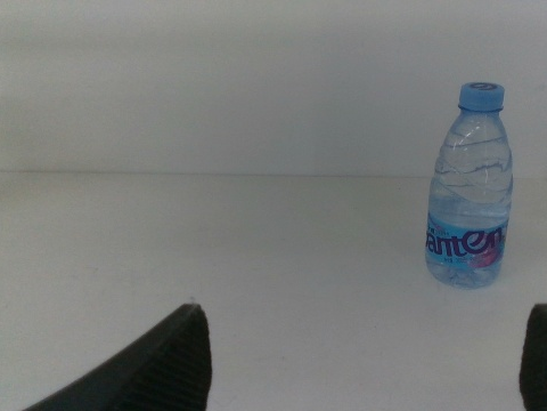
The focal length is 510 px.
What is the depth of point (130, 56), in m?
0.597
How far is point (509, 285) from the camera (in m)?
0.451
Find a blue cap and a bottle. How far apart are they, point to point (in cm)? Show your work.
Blue cap: pixel (482, 95), depth ≈ 37.8 cm
Bottle: pixel (470, 195), depth ≈ 40.6 cm
Offset across the image ≈ 7.3 cm
Depth offset = 40.6 - 37.8 = 2.8 cm
Straight-line distance = √(offset across the image² + depth offset²) = √(7.3² + 2.8²) = 7.8 cm
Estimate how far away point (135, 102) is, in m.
0.624
